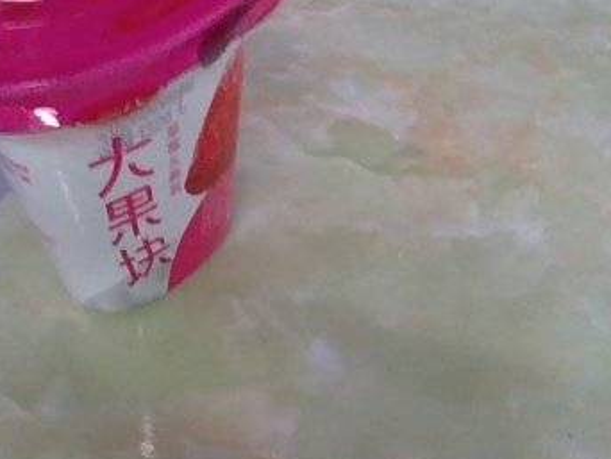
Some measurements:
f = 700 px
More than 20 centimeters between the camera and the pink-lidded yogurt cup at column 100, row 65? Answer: No.
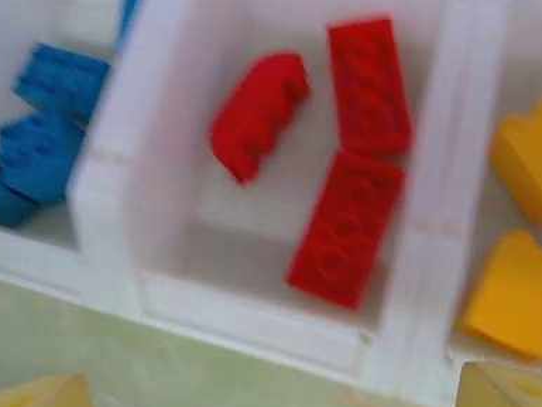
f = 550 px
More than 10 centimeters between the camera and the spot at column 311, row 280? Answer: Yes.
